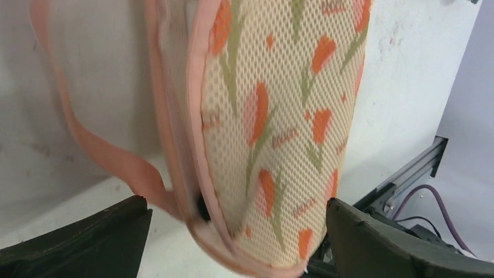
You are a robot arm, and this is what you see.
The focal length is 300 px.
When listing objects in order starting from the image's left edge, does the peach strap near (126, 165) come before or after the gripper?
before

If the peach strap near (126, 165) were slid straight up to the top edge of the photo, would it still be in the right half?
no

